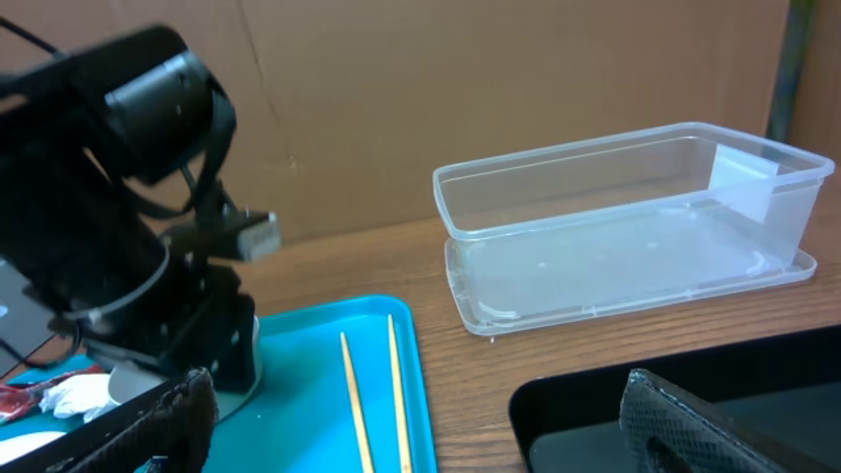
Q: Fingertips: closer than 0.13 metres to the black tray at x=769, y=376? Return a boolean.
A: false
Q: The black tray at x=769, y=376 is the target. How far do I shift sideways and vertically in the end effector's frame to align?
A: 0.228 metres to the right; 0.127 metres down
